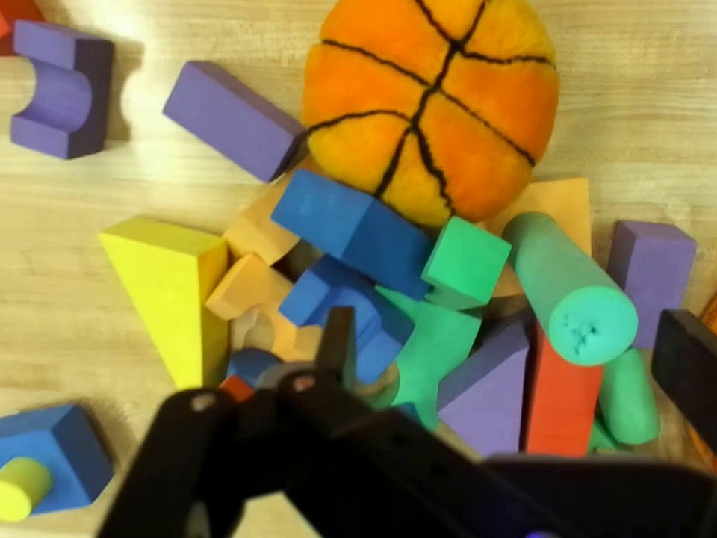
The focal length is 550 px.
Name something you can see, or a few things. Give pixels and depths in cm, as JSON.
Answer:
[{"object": "ball", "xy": [431, 112], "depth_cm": 25.0}, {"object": "upright green cylinder", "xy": [562, 284], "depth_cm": 23.0}, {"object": "purple brick", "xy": [231, 124], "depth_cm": 34.0}]

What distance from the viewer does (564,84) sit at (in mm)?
334

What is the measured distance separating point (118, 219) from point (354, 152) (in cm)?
22.6

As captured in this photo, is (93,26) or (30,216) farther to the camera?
(30,216)

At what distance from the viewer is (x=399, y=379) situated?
15.25 inches

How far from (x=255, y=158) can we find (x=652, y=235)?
0.25 m

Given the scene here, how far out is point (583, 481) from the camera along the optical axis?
0.284 feet

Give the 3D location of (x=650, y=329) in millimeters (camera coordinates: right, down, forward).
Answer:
(190, 40, 343)

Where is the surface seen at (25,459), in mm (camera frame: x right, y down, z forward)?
(-256, 147, 448)

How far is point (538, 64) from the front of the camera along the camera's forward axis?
0.821 feet

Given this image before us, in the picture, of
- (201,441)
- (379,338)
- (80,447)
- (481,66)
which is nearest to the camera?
(201,441)

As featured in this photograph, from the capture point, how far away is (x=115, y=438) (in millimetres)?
494

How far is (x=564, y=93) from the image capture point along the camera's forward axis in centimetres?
33.6

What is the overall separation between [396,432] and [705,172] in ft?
1.12

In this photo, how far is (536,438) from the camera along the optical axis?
0.34m

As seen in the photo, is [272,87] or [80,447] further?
[80,447]

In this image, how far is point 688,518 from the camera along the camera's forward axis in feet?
0.26

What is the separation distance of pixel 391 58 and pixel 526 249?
12.3cm
